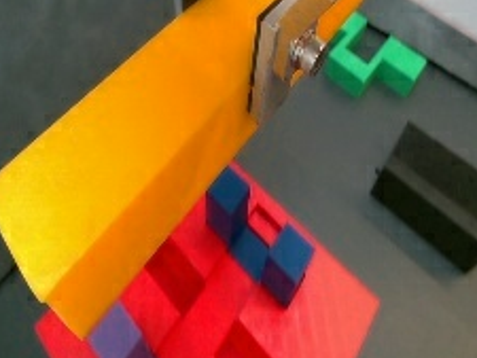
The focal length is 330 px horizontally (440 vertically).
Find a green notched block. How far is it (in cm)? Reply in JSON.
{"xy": [397, 66], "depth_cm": 49.3}
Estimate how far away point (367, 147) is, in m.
0.462
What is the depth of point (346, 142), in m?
0.467
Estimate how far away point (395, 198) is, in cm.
39.9
